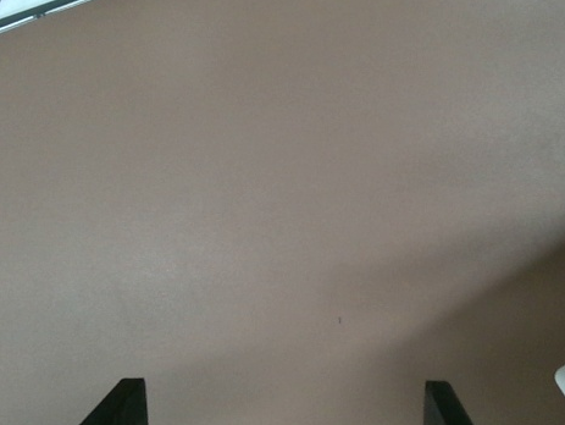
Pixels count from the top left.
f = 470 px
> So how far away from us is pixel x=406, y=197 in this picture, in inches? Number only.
13.7
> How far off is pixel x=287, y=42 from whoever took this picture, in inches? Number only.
14.3
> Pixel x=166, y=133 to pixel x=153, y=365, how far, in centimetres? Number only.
18.2
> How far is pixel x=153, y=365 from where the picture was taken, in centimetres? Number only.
37.4
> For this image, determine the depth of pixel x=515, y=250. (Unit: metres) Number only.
0.337
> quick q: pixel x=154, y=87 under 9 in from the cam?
No.
